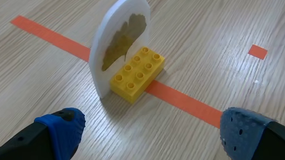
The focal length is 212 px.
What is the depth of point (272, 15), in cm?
29.9
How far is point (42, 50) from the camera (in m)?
0.284
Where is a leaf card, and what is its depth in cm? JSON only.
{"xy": [120, 45], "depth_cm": 20.4}
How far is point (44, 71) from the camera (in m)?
0.266
